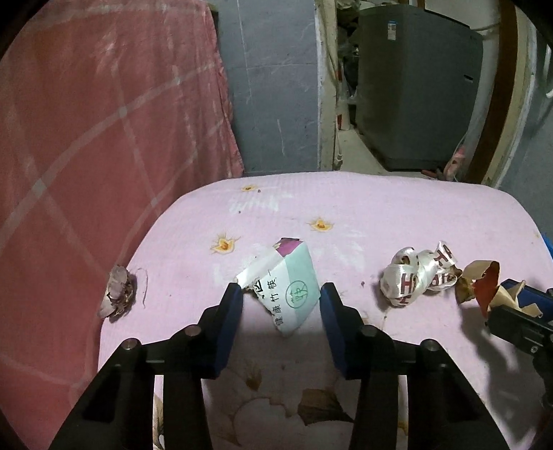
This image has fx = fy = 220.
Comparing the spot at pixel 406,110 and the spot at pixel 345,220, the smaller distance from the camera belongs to the spot at pixel 345,220.
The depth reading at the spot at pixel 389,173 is 99.8 centimeters.
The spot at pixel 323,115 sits 49.1 centimeters from the camera.
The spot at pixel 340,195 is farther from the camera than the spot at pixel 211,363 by 11.4 centimeters.
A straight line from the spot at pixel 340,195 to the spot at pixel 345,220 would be 2.8 centimeters long.
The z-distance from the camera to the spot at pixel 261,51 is 36.7 centimeters.
